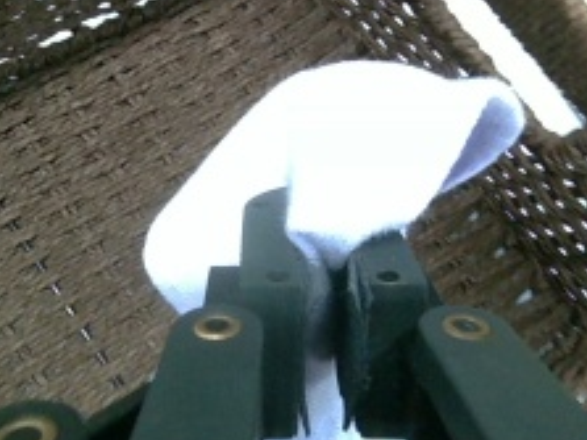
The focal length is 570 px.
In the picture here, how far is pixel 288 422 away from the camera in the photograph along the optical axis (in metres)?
0.08

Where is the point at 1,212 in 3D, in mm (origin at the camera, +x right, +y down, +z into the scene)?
(-129, -3, 243)

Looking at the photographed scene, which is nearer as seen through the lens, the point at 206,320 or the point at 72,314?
the point at 206,320

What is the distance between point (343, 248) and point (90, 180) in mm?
190

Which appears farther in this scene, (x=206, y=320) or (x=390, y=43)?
(x=390, y=43)

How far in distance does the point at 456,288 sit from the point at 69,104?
0.20m

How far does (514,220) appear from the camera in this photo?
0.27 metres

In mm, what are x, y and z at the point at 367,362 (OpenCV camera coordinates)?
(10, 20, 80)

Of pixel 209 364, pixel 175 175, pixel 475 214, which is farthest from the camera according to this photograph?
pixel 475 214

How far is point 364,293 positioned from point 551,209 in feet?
0.62

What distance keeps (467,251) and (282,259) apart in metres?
0.21

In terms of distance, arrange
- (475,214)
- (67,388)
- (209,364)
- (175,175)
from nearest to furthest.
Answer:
(209,364), (67,388), (175,175), (475,214)

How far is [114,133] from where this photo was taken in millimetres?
259

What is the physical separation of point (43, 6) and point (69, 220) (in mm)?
92

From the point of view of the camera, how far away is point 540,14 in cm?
18.7

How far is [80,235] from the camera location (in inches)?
9.72

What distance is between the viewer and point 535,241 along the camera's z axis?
267 millimetres

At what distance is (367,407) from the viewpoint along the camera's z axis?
0.08m

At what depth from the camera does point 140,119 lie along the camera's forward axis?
26.4cm

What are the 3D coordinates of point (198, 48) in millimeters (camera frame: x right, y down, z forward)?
(-47, -84, 275)

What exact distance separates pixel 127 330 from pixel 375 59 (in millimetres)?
175

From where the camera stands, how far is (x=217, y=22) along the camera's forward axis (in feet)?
0.92

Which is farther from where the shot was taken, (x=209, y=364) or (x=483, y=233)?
(x=483, y=233)
